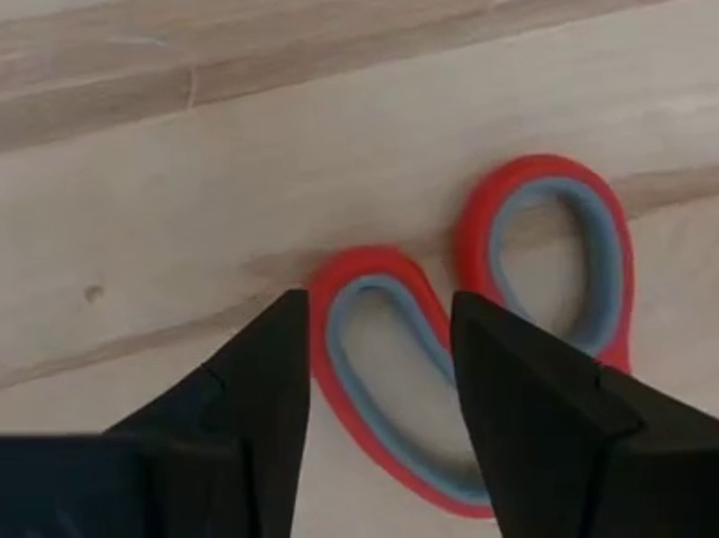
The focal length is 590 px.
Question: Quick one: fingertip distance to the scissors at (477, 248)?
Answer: ~3.6 cm.

